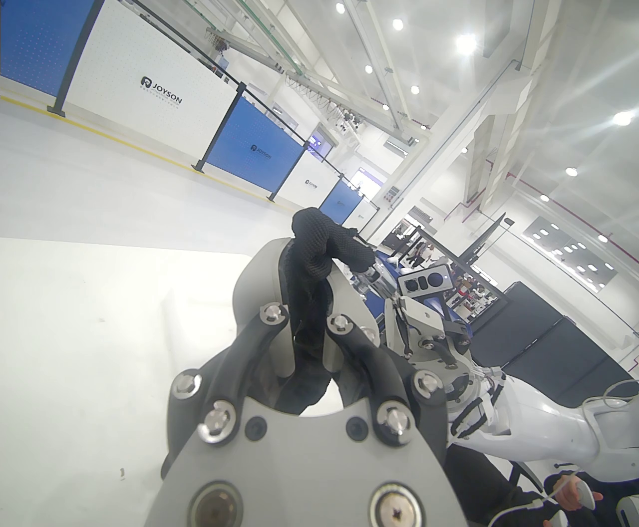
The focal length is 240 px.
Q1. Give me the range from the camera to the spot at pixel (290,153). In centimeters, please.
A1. 392.4 cm.

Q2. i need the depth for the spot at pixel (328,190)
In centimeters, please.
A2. 519.6 cm.

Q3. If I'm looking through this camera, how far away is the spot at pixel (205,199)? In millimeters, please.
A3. 2676 mm.

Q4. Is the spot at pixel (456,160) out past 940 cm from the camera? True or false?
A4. False.

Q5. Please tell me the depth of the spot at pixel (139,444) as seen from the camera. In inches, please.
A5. 10.2 in.

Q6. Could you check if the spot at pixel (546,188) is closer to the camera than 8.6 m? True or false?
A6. True.

